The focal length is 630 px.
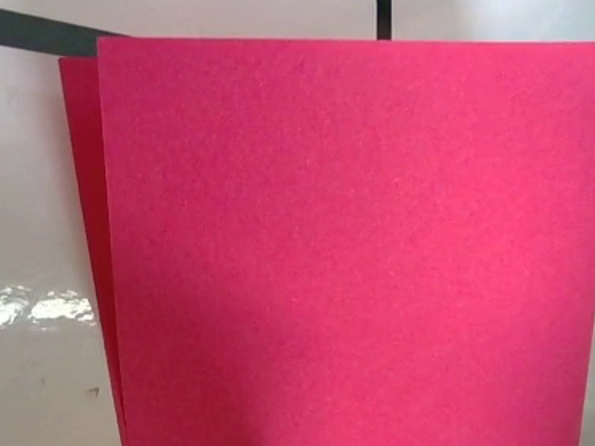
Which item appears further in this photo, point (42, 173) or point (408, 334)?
point (408, 334)

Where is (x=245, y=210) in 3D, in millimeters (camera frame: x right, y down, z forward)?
(-7, -2, 82)

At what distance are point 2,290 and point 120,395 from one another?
2.1 centimetres

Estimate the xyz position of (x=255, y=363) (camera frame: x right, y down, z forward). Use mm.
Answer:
(-6, 19, 86)

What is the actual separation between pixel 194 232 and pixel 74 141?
1.8 cm

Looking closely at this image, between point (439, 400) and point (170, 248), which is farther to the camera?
point (439, 400)

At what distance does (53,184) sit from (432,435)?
0.070m

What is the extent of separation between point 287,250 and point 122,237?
0.88 inches

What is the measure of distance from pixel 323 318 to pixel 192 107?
1.35 inches

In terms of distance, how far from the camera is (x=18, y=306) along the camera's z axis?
0.228 feet

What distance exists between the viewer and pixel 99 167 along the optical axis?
76mm

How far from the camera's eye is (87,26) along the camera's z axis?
76mm

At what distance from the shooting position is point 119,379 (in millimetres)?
78

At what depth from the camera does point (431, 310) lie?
9.9 cm

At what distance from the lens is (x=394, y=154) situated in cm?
9.1

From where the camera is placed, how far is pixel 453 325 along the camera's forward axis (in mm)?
101

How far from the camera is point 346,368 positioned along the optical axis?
0.092 meters

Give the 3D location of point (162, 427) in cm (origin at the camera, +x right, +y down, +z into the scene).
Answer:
(-1.8, 2.7, 8.0)

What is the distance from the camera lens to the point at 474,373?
10.5cm
